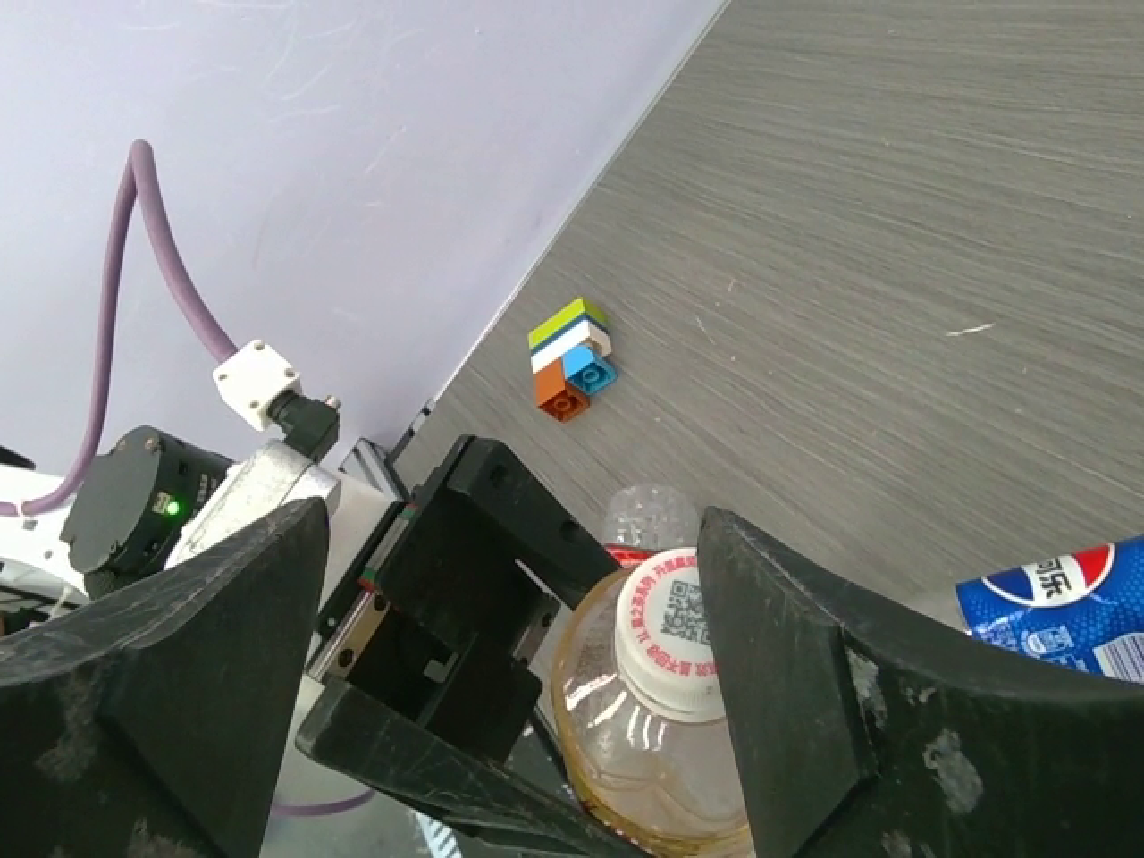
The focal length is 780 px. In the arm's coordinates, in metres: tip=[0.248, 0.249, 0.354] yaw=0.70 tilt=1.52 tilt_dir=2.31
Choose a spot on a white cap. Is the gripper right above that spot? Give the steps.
White cap: at (667, 669)
Where the gripper would land: (1009, 788)
Gap right in the image ~ 0.015 m (measured parallel to the ground, though from here the point appears left of the landing spot)
Gap up in the image ~ -0.026 m (measured parallel to the ground, though from here the point appears above the landing spot)
Image right, in the arm's axes = (cos(yaw), sin(yaw)) = (cos(0.70), sin(0.70)) = (0.765, 0.644)
Image up, in the arm's axes = (-sin(yaw), cos(yaw)) = (-0.644, 0.765)
Move = gap right * image right + gap up * image up = 0.015 * (0.765, 0.644) + (-0.026) * (-0.644, 0.765) = (0.028, -0.010) m
Target = tip + move = (0.248, 0.249) + (0.028, -0.010) = (0.276, 0.239) m
Distance to move = sqrt(0.028**2 + (-0.010)**2) = 0.030 m
Lined up (within 0.02 m)? 0.030 >= 0.02, so no
